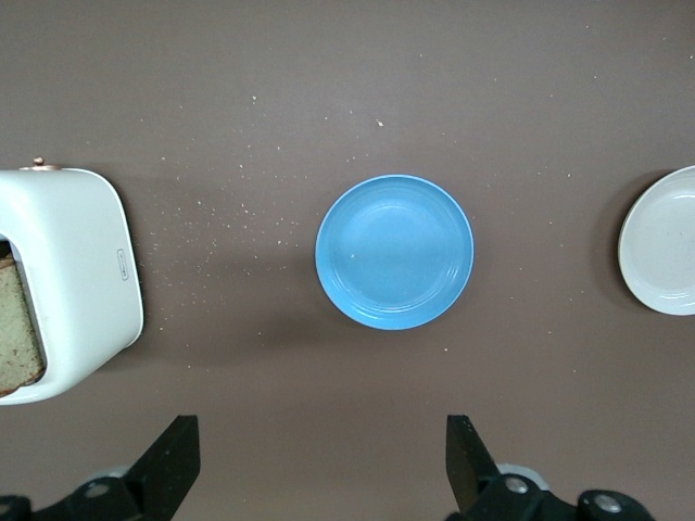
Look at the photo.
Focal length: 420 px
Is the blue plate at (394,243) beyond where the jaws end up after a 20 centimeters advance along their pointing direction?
Yes.

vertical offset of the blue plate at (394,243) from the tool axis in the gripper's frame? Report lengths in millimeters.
It's 56 millimeters up.

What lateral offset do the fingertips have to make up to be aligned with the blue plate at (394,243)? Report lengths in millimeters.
It comes to 65 millimeters to the right.

